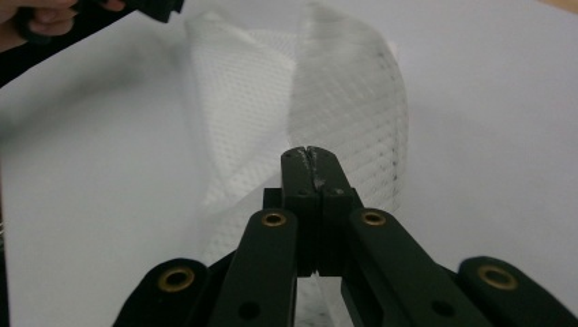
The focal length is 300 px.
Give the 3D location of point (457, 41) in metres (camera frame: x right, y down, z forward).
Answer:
(0.150, -0.108, 0.261)

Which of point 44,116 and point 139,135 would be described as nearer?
point 139,135

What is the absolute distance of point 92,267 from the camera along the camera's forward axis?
0.229 metres

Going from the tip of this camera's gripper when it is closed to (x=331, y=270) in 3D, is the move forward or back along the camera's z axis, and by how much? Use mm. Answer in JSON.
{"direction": "back", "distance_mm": 31}

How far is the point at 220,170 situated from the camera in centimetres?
24.7

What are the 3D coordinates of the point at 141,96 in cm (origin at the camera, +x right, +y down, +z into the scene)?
(-16.3, -7.4, 32.6)

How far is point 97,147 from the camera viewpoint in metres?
0.298

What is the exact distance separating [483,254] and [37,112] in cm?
47.5

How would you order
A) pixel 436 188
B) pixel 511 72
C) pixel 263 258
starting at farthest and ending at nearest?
pixel 511 72
pixel 436 188
pixel 263 258

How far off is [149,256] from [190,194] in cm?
5.5

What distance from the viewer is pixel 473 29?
0.264 metres

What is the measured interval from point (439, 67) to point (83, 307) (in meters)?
0.336

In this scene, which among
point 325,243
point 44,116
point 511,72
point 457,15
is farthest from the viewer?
point 44,116

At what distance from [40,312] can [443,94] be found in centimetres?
35.2

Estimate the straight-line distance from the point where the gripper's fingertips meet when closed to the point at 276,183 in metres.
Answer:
0.115

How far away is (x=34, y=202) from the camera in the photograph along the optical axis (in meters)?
0.281

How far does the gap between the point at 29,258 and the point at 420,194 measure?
1.041ft

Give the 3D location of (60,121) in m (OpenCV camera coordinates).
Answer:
(-0.261, -0.047, 0.337)

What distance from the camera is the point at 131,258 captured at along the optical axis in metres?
0.225

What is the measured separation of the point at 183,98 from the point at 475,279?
303 mm

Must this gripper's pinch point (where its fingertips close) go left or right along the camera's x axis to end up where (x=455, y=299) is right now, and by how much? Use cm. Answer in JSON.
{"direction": "right", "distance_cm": 1.9}

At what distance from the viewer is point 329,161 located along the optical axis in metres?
0.101

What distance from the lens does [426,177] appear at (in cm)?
20.4

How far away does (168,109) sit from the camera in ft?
0.993

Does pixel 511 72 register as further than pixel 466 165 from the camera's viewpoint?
Yes

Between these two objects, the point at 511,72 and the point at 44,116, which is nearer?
the point at 511,72

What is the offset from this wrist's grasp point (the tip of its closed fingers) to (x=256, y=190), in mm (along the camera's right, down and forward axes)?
(-33, 14, 115)
